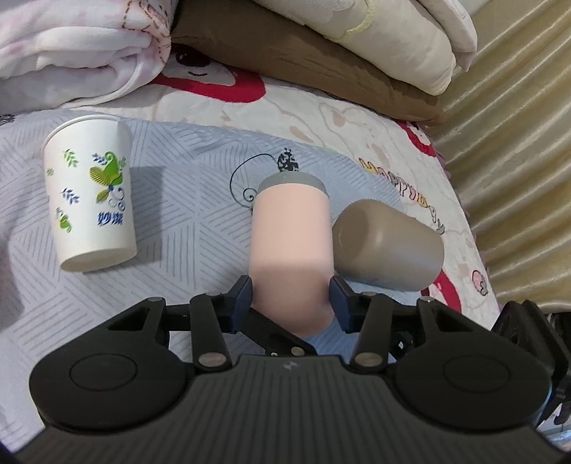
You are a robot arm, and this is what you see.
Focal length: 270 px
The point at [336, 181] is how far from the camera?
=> 31.1 cm
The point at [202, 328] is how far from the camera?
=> 7.6 cm
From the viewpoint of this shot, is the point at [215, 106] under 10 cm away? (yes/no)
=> no
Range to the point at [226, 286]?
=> 18.7 cm
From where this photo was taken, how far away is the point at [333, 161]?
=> 32.8 cm
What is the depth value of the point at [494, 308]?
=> 47.2 cm
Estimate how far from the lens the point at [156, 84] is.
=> 25.2 cm
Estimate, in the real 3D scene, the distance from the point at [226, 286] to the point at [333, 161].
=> 21.2 cm
